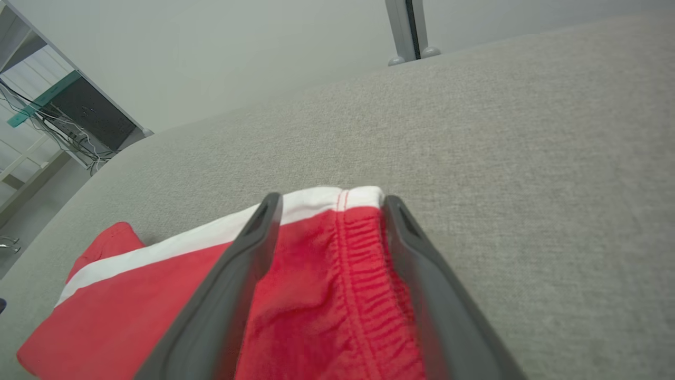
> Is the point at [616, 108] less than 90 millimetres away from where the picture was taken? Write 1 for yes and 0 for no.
0
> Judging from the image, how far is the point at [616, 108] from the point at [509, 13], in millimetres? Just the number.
417
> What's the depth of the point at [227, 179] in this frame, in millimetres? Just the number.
252
